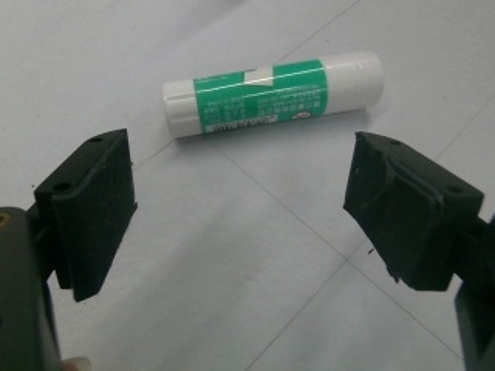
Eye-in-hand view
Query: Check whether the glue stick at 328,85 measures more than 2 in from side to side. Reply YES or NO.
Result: NO
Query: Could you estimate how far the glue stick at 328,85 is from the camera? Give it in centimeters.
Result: Approx. 14.6 cm
